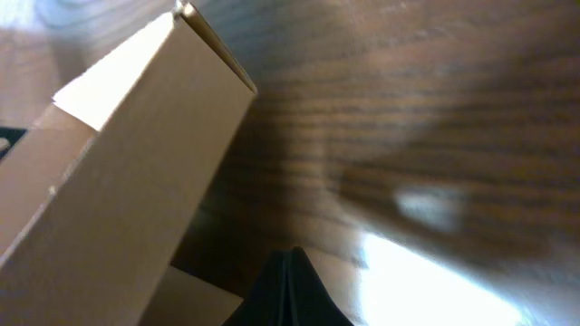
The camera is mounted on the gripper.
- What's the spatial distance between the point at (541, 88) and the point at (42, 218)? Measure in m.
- 0.122 meters
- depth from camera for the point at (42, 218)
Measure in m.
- 0.067 meters
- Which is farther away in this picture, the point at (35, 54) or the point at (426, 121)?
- the point at (35, 54)
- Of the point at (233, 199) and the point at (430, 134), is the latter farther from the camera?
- no
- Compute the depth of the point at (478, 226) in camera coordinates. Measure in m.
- 0.084 meters
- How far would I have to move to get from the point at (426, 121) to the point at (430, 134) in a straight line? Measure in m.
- 0.004 meters
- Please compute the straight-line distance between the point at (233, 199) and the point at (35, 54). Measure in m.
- 0.411 meters
